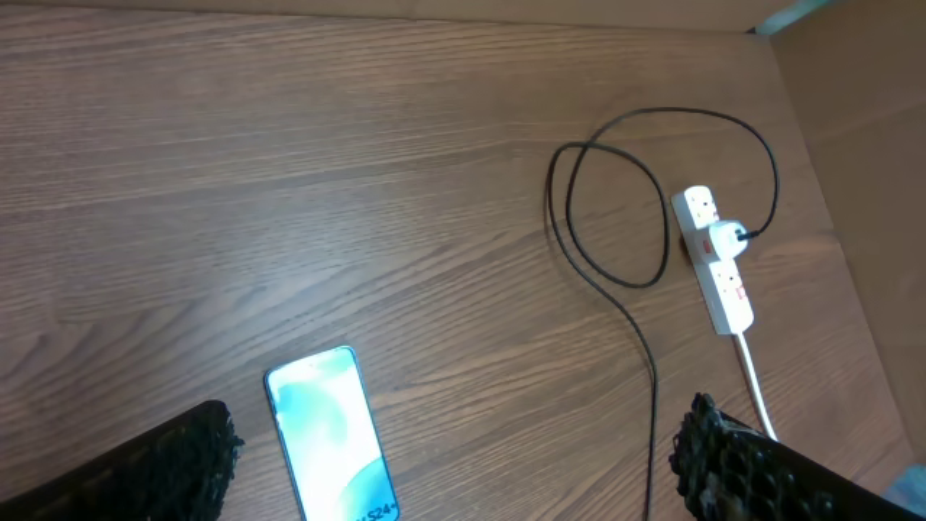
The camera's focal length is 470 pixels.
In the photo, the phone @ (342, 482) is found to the left of the gripper.
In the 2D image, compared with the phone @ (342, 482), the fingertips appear higher.
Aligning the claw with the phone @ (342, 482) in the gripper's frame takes 0.102 m left and 0.266 m down.
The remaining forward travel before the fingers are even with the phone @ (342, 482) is 0.199 m.
